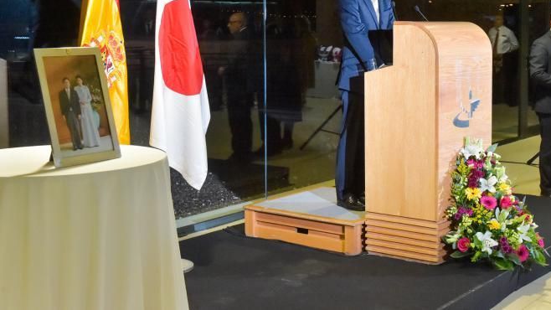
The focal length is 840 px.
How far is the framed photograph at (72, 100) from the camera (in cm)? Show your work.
Endpoints: (68, 47), (86, 164)
Actual size ≈ 34.5 cm
Size in the image = √((86 − 68)² + (164 − 47)²) = 118 px
Distance = focal length × actual size / size in the image = 840 × 34.5 / 118 = 245.6 cm
